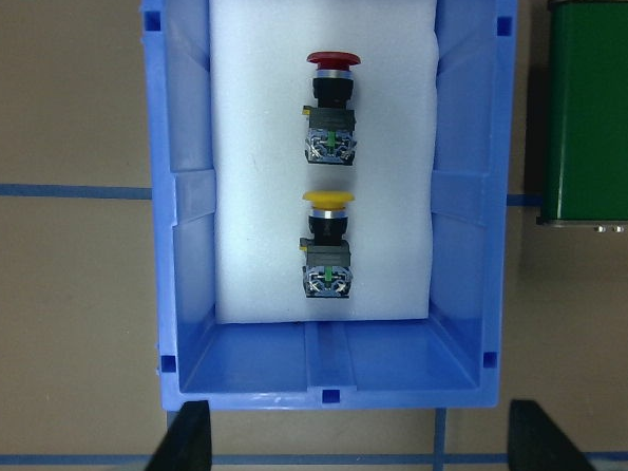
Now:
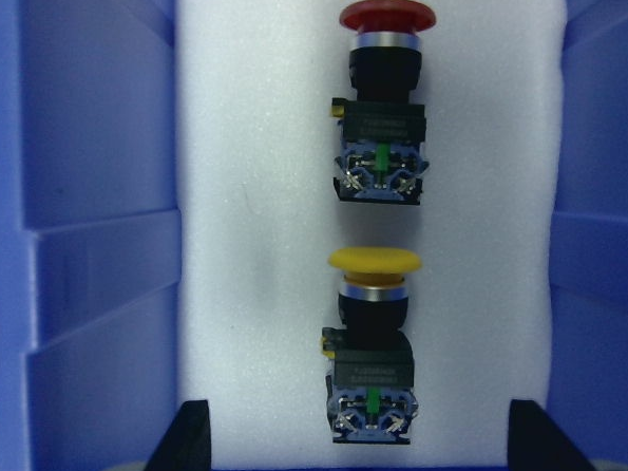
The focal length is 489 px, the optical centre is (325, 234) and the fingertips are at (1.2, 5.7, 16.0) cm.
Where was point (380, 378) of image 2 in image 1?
[332, 261]
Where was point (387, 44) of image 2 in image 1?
[333, 77]
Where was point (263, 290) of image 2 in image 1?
[265, 217]
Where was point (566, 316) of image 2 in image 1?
[439, 229]
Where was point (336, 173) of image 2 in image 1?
[306, 148]
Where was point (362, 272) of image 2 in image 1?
[321, 203]
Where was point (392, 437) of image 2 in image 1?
[339, 294]
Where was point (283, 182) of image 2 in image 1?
[275, 152]
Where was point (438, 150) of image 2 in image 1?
[365, 133]
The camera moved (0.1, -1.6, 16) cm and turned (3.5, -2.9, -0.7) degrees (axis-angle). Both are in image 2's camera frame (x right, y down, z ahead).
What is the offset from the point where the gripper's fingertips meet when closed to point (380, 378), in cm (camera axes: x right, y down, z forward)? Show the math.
Same point in image 1: (332, 261)
Lens distortion: small
Corrected for the turn = (332, 261) rotated by (-3.5, 2.9, 0.7) degrees = (356, 291)
Parallax in y = 291 − 378 = -87 px
Pixels from centre = 291 − 234 = 57 px
Depth = (focal length × move down − pixels from centre × move ahead) / parallax = (489 × (-1.6) − 57 × 16) / (-87) = (-782.4 − 912) / (-87) = -1694.4 / (-87) = 19.5 cm
Right of the camera = (x − centre x) × depth / focal length = (380 − 325) × 19.5 / 489 = 2.2 cm
Down from the camera = (y − centre y) × depth / focal length = (378 − 234) × 19.5 / 489 = 5.7 cm
Offset = (right, down, depth) − fingertips = (2.2, 5.7, 19.5) − (1.2, 5.7, 16.0) = (1.0, 0.0, 3.5) cm
Is that point where the fingertips would close? no
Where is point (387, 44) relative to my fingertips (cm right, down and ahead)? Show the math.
Same point in image 1: (333, 77)
Lens distortion: small
Corrected for the turn = (333, 77) rotated by (-3.5, 2.9, 0.7) degrees = (359, 109)
Parallax in y = 109 − 44 = 65 px
Pixels from centre = 109 − 234 = -125 px
Depth = (focal length × move down − pixels from centre × move ahead) / parallax = (489 × (-1.6) − (-125) × 16) / 65 = (-782.4 − (-2000)) / 65 = 1217.6 / 65 = 18.7 cm
Right of the camera = (x − centre x) × depth / focal length = (387 − 325) × 18.7 / 489 = 2.4 cm
Down from the camera = (y − centre y) × depth / focal length = (44 − 234) × 18.7 / 489 = -7.3 cm
Offset = (right, down, depth) − fingertips = (2.4, -7.3, 18.7) − (1.2, 5.7, 16.0) = (1.2, -13.0, 2.7) cm
Is that point where the fingertips would close? no
